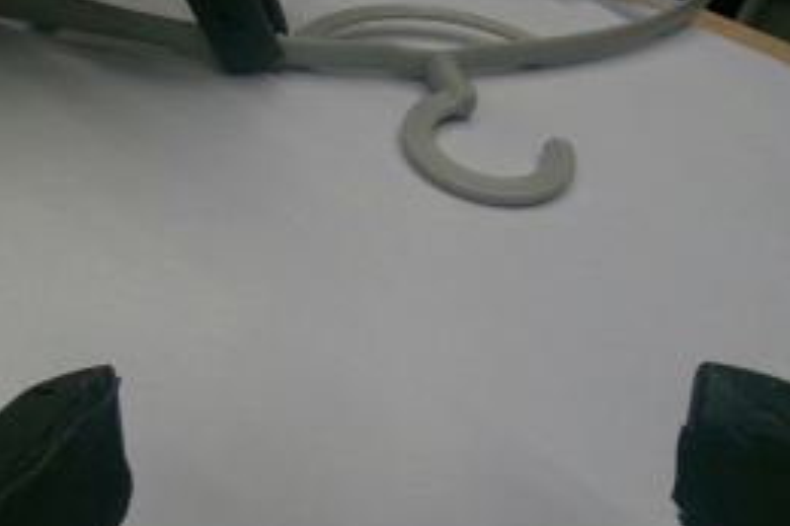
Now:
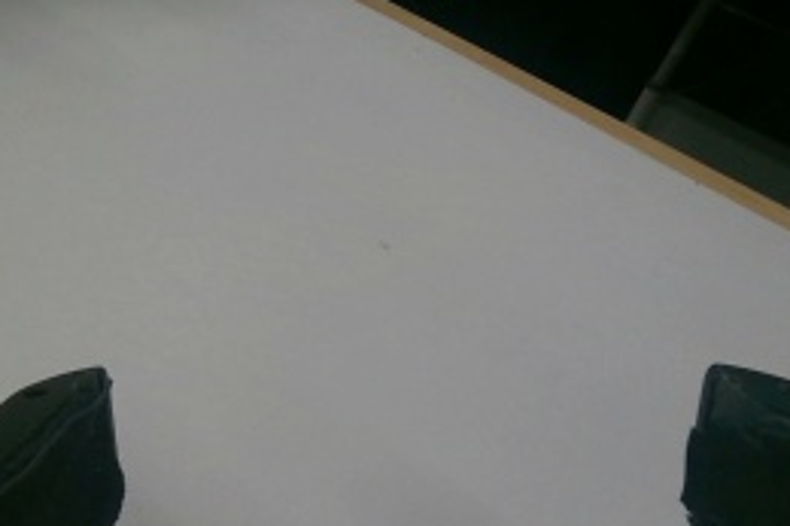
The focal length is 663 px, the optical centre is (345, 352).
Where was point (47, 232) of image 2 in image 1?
[82, 141]
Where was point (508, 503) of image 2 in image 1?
[538, 384]
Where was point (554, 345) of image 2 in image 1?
[602, 232]
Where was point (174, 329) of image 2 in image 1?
[201, 225]
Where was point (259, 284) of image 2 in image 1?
[288, 181]
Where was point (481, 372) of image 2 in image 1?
[518, 260]
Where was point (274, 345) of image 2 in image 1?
[300, 237]
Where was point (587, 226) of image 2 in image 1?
[652, 114]
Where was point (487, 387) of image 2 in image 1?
[523, 274]
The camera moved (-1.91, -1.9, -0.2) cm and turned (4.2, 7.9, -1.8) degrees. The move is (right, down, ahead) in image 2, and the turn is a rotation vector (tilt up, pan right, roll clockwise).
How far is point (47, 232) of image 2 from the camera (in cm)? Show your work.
Match in image 1: (82, 141)
Lens distortion: small
Corrected for the turn = (82, 141) rotated by (-4.2, -7.9, 1.8) degrees = (-17, 171)
Parallax in x = -17 - 47 = -64 px
Pixels from centre = -17 - 345 = -362 px
Depth = (focal length * move right - pixels from centre * move ahead) / parallax = (663 * (-1.91) - (-362) * (-0.2)) / (-64) = (-1266.33 - 72.4) / (-64) = -1338.73 / (-64) = 20.9 cm
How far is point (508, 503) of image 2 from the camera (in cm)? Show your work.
Match in image 1: (538, 384)
Lens distortion: small
Corrected for the turn = (538, 384) rotated by (-4.2, -7.9, 1.8) degrees = (441, 436)
Parallax in x = 441 - 508 = -67 px
Pixels from centre = 441 - 345 = 96 px
Depth = (focal length * move right - pixels from centre * move ahead) / parallax = (663 * (-1.91) - 96 * (-0.2)) / (-67) = (-1266.33 - (-19.2)) / (-67) = -1247.13 / (-67) = 18.6 cm
